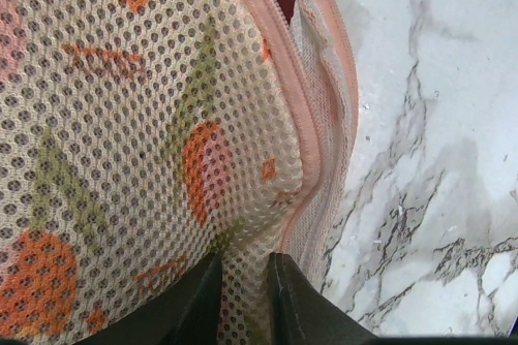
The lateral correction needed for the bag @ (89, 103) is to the left.
